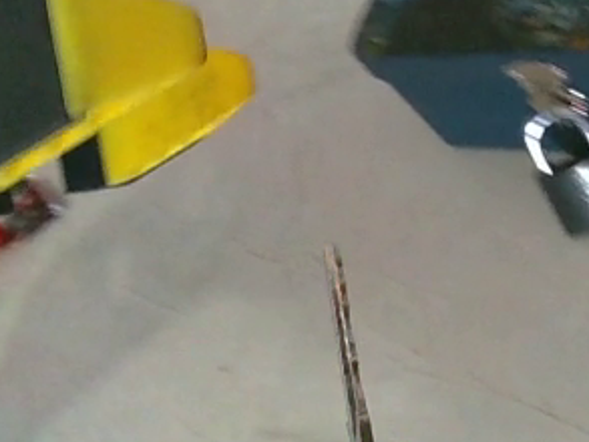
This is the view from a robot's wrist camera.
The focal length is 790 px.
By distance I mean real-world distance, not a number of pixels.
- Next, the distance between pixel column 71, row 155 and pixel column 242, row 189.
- About 180 mm.
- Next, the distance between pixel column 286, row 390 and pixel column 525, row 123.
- About 160 mm.
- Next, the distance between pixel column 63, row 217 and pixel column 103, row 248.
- About 65 mm.
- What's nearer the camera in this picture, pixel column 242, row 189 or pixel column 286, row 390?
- Pixel column 286, row 390.
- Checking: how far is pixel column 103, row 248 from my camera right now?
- About 516 mm.
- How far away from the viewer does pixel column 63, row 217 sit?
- About 565 mm.
